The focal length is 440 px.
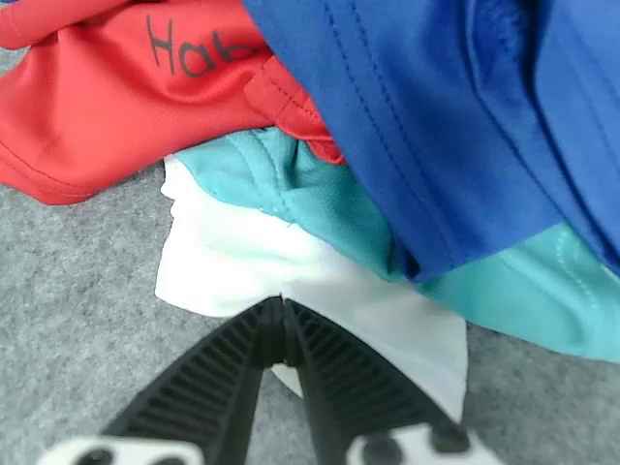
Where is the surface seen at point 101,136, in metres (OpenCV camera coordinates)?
(-0.066, -0.031, 0.146)

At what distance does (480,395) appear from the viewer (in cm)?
13.6

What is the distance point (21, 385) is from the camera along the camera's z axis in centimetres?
14.0

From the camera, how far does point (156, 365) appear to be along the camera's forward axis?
0.461ft

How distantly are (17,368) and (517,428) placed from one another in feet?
0.515

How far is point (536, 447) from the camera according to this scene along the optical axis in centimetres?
13.4

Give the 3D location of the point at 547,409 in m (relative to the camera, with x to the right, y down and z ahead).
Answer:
(0.076, 0.055, 0.136)

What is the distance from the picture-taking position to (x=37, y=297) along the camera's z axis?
0.470 feet

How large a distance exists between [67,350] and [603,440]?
170 millimetres

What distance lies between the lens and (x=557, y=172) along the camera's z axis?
0.420ft

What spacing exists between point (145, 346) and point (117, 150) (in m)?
0.064

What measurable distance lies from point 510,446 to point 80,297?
14.2 centimetres

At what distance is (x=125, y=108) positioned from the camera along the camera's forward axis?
0.144 metres

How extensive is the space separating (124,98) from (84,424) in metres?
0.104

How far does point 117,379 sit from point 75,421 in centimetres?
1.8

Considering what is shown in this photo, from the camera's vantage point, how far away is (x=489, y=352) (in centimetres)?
13.8

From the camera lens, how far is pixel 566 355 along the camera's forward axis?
13.8 centimetres

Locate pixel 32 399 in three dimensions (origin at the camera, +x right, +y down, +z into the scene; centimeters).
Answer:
(-8.5, 5.4, 14.0)
